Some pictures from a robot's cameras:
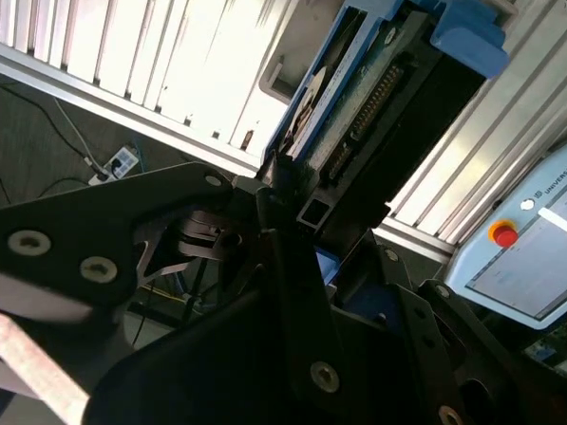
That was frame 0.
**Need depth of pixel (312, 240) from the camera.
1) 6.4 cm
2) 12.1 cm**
2)

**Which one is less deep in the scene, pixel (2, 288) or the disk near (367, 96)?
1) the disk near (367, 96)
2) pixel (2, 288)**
2)

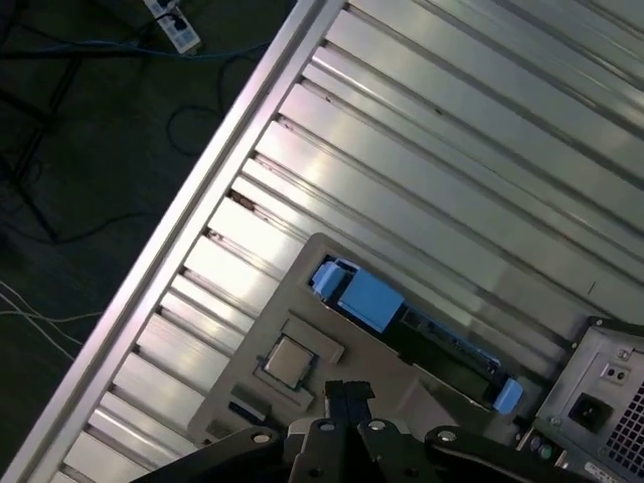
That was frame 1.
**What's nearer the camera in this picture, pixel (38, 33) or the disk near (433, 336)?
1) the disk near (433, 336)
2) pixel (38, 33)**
1)

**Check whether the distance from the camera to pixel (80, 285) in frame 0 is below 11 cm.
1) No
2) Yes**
2)

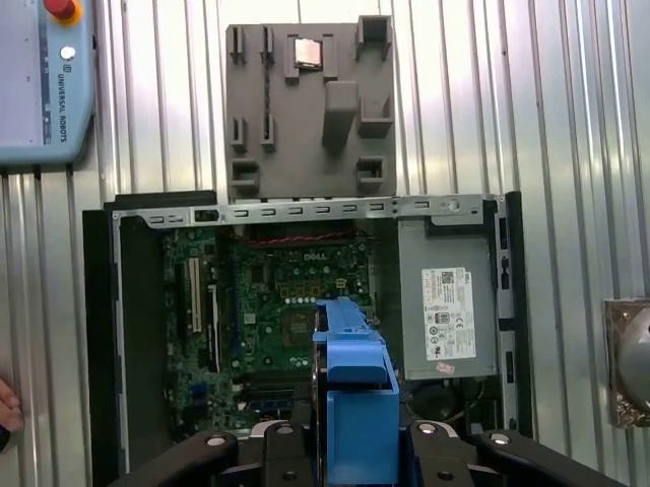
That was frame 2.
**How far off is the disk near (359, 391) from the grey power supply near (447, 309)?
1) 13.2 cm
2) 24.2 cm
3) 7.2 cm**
2)

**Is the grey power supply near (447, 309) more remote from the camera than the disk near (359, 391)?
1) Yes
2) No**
1)

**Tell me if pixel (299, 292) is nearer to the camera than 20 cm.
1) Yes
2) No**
2)

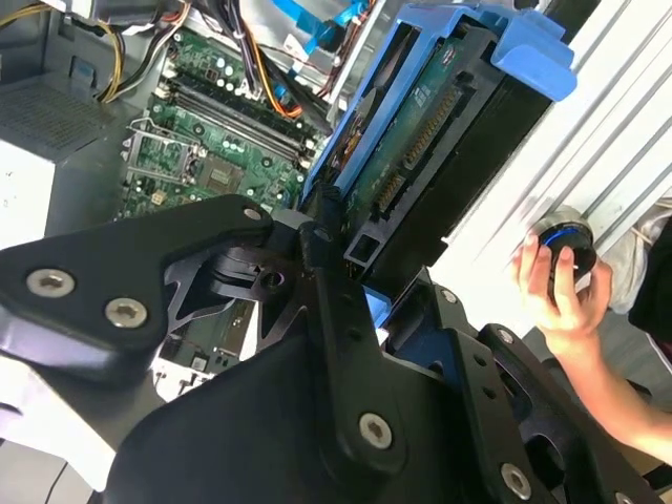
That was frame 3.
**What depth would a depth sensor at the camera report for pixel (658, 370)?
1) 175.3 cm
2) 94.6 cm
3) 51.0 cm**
1)

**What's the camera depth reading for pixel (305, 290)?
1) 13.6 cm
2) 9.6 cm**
2)

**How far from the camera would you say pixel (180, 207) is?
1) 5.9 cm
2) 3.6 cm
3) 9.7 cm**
3)

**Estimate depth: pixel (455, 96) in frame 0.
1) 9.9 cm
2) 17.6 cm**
1)

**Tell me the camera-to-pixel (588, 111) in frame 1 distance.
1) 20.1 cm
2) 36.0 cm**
2)

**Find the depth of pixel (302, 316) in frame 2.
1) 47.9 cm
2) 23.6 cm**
1)

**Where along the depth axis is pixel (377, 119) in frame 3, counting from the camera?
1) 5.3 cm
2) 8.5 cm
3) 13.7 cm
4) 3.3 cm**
3)

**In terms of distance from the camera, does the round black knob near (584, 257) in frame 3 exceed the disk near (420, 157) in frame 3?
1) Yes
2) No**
1)

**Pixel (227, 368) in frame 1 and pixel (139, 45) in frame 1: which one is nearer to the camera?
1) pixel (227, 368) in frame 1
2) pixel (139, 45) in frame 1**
1)

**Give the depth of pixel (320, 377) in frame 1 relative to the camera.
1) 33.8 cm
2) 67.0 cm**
1)

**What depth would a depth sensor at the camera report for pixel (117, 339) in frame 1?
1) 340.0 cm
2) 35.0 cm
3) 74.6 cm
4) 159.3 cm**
2)

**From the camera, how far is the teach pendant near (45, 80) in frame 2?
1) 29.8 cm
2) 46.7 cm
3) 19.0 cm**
2)

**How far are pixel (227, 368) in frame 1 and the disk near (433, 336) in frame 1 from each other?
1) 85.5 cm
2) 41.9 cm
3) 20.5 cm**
3)

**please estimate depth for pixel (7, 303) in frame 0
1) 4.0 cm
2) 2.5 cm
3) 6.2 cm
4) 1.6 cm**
3)

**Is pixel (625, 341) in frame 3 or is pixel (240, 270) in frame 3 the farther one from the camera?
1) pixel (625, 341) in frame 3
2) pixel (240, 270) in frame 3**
1)

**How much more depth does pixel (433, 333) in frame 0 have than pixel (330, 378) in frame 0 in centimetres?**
2.4 cm.

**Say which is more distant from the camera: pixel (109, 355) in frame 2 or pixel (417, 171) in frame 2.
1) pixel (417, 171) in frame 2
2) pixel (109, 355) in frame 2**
1)

